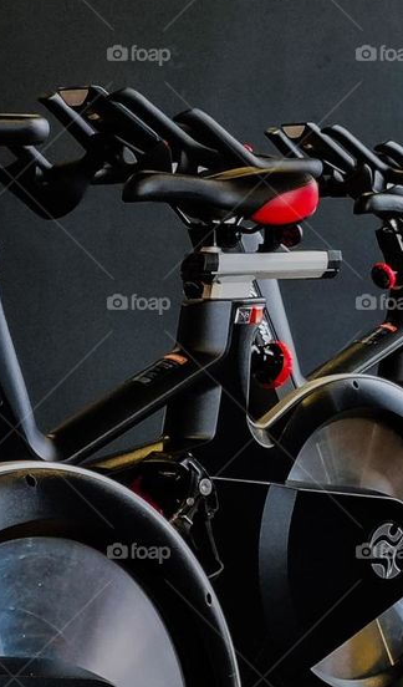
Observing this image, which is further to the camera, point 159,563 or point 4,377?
point 4,377

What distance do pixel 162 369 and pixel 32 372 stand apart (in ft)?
8.65

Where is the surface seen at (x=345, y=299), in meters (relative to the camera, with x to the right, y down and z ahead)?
(0.52, -0.16, 6.34)

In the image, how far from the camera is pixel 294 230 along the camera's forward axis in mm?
3319

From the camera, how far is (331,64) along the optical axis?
6295mm

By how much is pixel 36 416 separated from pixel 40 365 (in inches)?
6.6

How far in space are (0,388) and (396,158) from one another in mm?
2502

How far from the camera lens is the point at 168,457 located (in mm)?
2929

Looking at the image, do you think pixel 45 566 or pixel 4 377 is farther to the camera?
pixel 4 377

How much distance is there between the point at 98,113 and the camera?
3.18 metres

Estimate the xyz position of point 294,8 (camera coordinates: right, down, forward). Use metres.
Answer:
(0.32, -1.17, 6.21)

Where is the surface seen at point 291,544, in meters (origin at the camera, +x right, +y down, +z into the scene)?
(0.16, 0.36, 3.08)

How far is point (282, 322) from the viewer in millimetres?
3588

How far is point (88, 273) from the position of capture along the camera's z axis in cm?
579

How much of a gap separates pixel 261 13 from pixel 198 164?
113 inches

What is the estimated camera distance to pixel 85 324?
5.78m

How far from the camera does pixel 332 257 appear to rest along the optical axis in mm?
3386

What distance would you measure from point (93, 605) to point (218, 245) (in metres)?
1.23

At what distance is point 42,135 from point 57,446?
62cm

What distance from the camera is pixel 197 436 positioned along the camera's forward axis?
3052 mm
